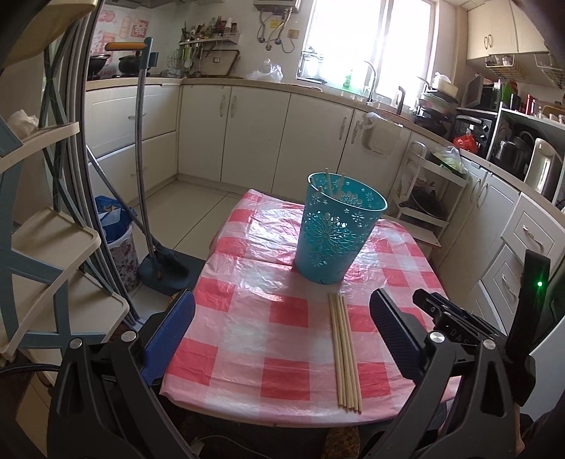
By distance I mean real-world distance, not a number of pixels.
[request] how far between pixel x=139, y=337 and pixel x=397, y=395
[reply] 304 millimetres
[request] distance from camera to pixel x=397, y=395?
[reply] 194 millimetres
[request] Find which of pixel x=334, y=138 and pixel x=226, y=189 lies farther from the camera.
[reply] Pixel x=226, y=189
